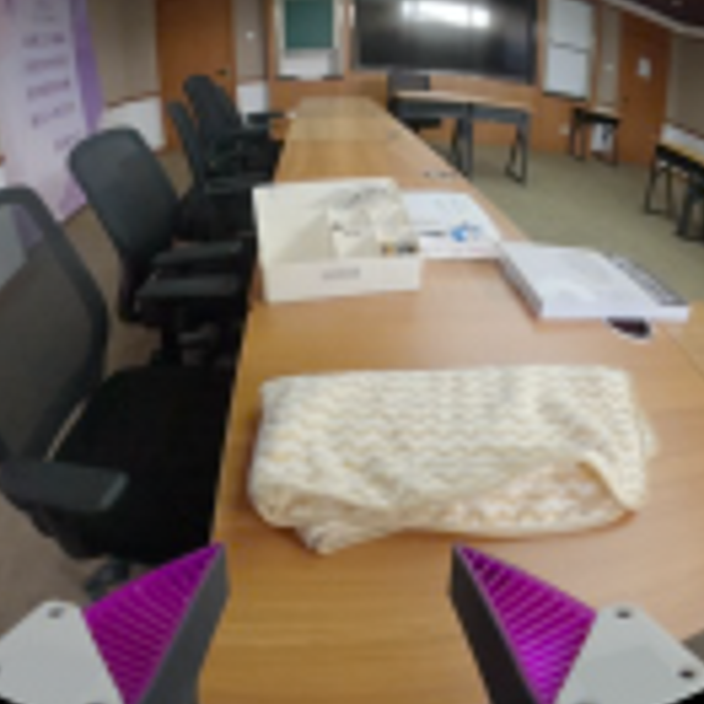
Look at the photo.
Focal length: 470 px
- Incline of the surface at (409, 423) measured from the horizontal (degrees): 1 deg
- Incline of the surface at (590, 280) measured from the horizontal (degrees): 1 deg
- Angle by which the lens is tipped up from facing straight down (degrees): 54 deg
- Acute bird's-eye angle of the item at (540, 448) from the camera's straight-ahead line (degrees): 87 deg
